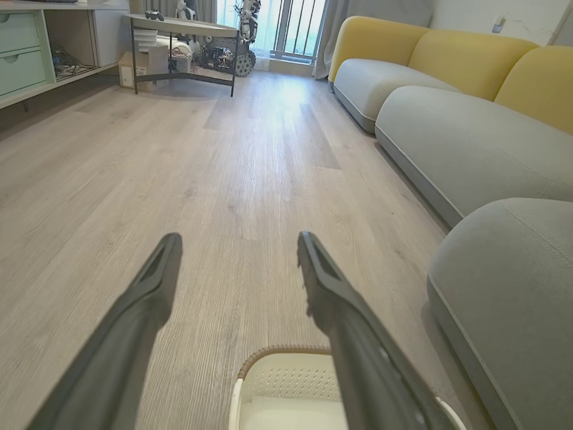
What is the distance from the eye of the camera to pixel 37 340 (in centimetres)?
51.3

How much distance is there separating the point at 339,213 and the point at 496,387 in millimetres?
677

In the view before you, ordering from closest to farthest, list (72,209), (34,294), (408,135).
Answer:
(34,294), (72,209), (408,135)

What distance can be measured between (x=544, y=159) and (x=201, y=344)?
1.021m

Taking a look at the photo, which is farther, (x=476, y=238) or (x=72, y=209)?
(x=72, y=209)

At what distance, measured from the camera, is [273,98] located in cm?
237.4

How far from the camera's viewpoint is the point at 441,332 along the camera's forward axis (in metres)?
0.747

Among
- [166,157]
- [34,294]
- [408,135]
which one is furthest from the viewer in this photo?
[408,135]

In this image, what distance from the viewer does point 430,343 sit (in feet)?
2.365

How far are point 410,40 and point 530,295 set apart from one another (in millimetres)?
2707

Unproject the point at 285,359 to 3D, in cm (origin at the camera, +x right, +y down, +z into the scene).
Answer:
(-0.4, 22.5, 46.4)

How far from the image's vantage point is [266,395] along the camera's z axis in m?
0.485

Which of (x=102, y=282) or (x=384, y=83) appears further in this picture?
(x=384, y=83)

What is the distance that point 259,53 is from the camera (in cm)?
344.1

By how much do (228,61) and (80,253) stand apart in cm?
280.5

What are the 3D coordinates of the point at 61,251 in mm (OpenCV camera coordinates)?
(-597, 99, 699)

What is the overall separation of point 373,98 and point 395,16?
188.6 centimetres

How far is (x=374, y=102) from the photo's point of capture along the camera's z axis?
6.025 ft

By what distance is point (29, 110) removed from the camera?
4.535 ft

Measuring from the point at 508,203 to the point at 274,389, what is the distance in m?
0.562

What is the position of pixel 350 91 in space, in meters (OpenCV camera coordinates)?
(0.470, -0.931, 2.235)

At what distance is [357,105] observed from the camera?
202.9 centimetres

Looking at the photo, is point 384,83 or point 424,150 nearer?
point 424,150
